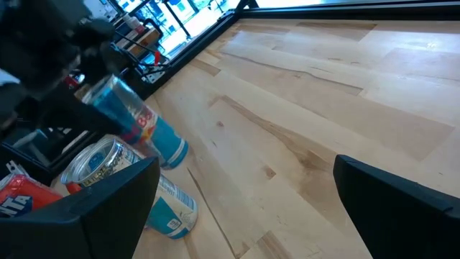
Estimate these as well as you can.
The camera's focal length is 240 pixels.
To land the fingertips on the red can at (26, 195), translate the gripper 33.4 centimetres left, 17.3 centimetres down and 21.6 centimetres forward.
